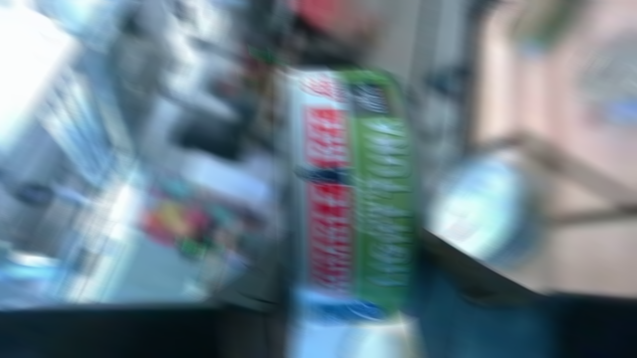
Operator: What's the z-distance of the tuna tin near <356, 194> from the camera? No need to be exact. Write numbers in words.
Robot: eight centimetres
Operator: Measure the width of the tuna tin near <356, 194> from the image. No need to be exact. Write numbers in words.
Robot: three centimetres
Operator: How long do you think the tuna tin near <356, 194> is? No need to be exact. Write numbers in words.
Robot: seven centimetres
